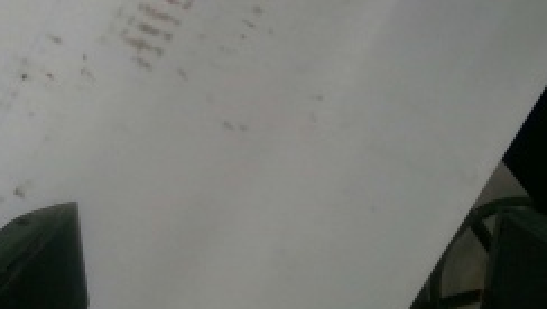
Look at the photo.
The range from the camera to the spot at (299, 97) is 32.2 centimetres.
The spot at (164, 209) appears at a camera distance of 31.2 centimetres.
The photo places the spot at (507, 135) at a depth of 33.0 centimetres.
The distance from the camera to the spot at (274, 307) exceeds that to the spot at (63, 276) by 22.7 centimetres.
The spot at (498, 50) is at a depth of 33.3 centimetres.
